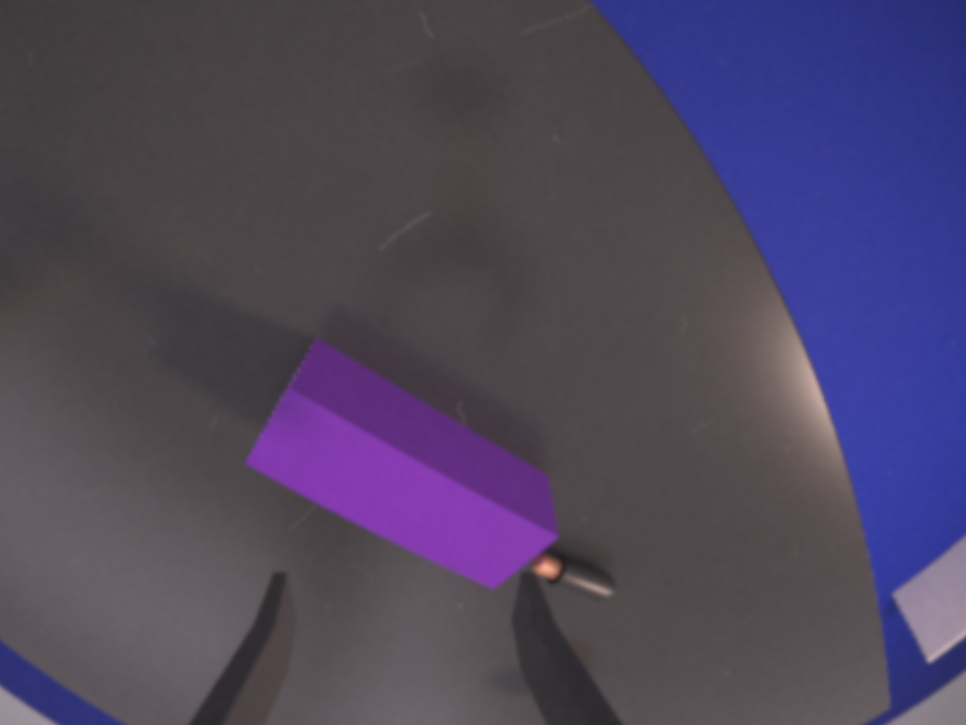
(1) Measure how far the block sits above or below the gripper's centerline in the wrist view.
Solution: Up by 0.009 meters.
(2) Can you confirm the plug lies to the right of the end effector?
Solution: Yes.
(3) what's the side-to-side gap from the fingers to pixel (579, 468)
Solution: Right by 0.081 meters.
